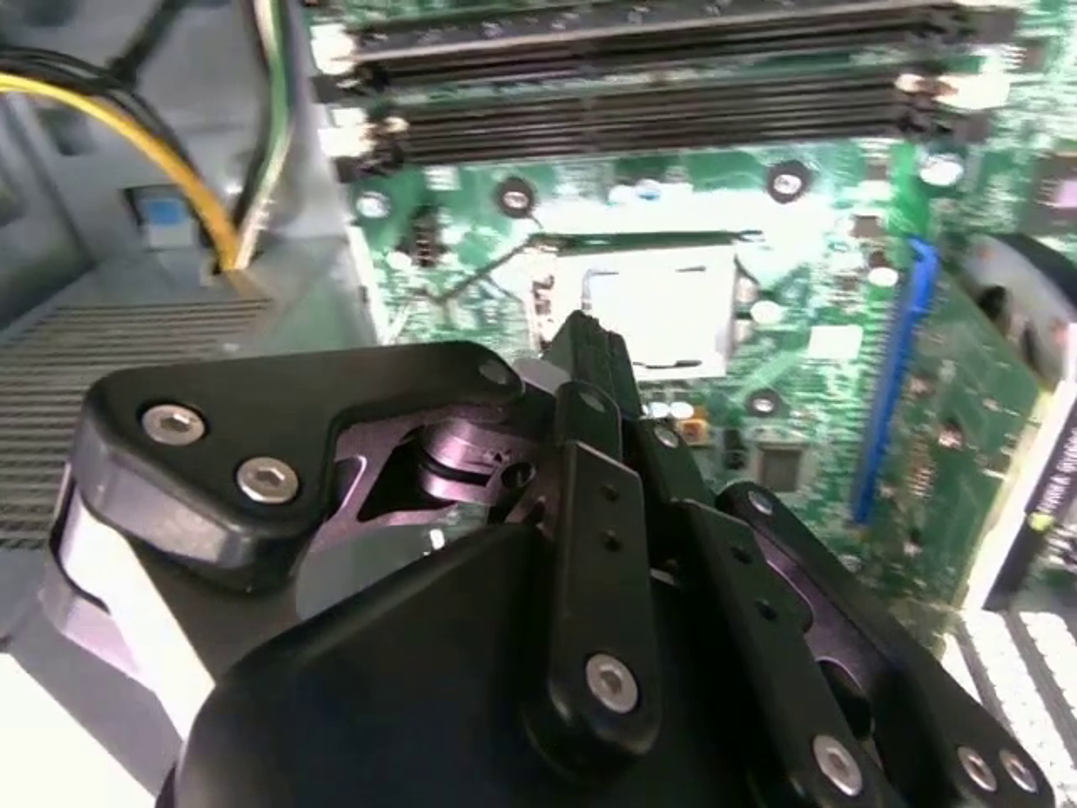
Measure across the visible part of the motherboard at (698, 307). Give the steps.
Physical size ≈ 17.7 cm
Edge pixels: (372, 307), (988, 307)
Size in the image = 988 - 372 = 616 px
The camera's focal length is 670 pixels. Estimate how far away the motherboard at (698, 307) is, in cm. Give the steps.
Distance = focal length · physical size / size in the image = 670 · 17.7 / 616 = 19.3 cm
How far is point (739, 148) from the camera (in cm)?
17.7
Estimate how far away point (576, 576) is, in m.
0.07
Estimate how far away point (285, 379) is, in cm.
8.7
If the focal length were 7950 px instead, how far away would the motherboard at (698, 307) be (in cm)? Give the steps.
Distance = focal length · physical size / size in the image = 7950 · 17.7 / 616 = 228.4 cm
